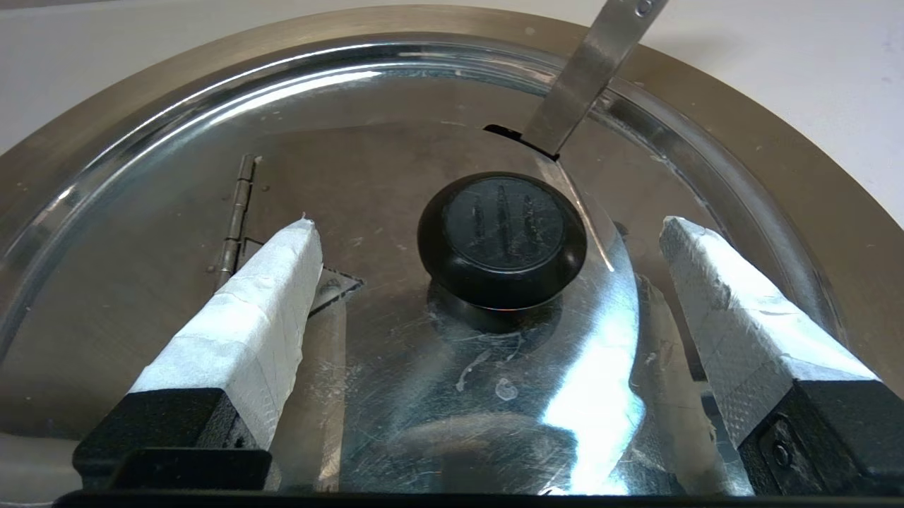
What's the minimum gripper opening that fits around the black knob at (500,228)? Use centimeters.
about 4.3cm
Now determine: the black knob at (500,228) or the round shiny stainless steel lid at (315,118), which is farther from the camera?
the round shiny stainless steel lid
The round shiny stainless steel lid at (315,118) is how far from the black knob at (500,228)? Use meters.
about 0.099m
